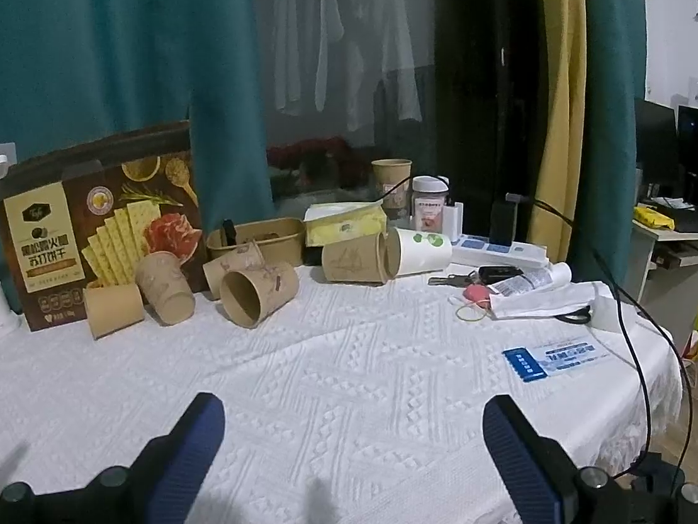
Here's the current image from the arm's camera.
**Question:** Is the brown paper cup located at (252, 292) too big across to fit between gripper fingers set to 0.1 meters?
**Answer:** No.

**Question:** For the brown paper cup to end up at the box located at (81, 212), does it shift right or left?
**Answer:** Left.

**Question:** In this photo, would you say the box located at (81, 212) is down or up from the brown paper cup?
**Answer:** Up.

